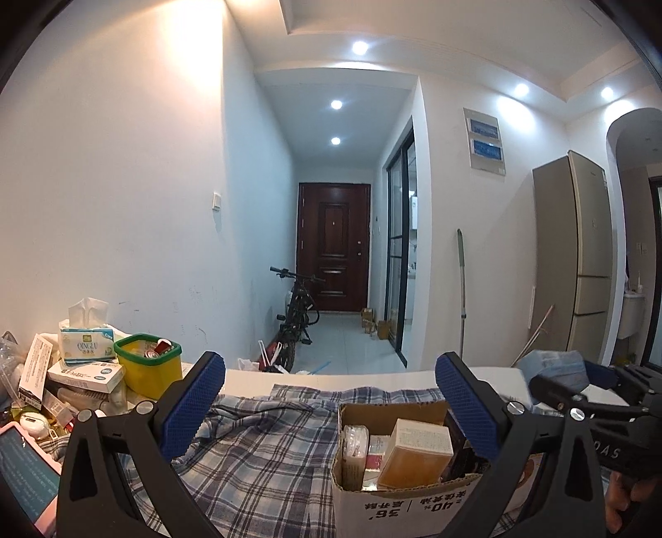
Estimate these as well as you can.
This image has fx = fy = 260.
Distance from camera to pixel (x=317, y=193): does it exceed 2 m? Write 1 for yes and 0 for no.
1
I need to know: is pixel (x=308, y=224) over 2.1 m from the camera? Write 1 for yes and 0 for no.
1
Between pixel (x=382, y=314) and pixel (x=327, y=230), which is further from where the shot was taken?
pixel (x=327, y=230)
